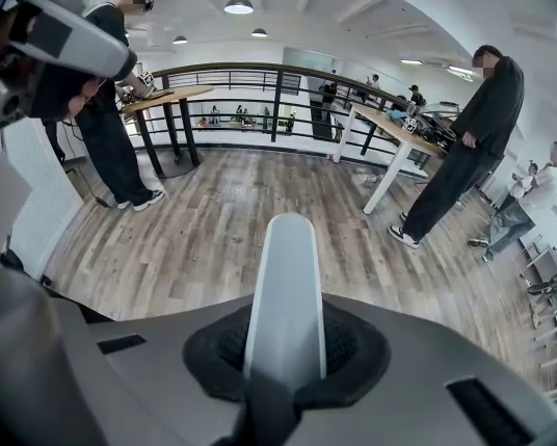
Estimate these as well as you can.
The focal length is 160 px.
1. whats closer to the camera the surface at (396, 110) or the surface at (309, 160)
the surface at (396, 110)
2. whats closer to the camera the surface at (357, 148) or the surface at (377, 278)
the surface at (377, 278)
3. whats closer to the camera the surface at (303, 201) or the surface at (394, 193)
the surface at (303, 201)
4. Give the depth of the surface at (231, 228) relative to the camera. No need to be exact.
1.1 m
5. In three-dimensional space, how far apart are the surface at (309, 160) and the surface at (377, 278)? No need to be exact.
1.5 m
